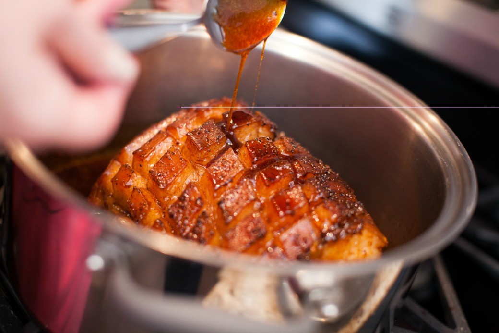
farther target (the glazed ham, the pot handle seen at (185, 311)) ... glazed ham
